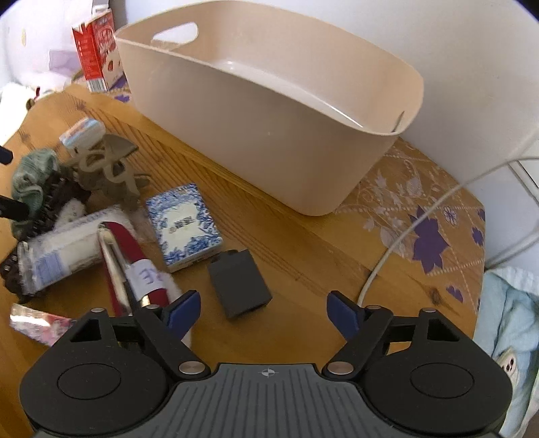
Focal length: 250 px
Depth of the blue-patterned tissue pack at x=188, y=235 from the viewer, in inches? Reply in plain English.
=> The range from the camera to the blue-patterned tissue pack at x=188, y=235 is 6.8 in.
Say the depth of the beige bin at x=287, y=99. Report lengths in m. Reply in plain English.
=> The camera sees the beige bin at x=287, y=99 at a depth of 0.118 m.
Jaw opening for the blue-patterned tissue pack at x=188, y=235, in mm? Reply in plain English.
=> The blue-patterned tissue pack at x=188, y=235 has a width of 44 mm.
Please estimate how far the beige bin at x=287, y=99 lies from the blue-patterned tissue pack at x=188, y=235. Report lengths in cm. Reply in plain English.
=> From the beige bin at x=287, y=99 to the blue-patterned tissue pack at x=188, y=235 it is 11.3 cm.
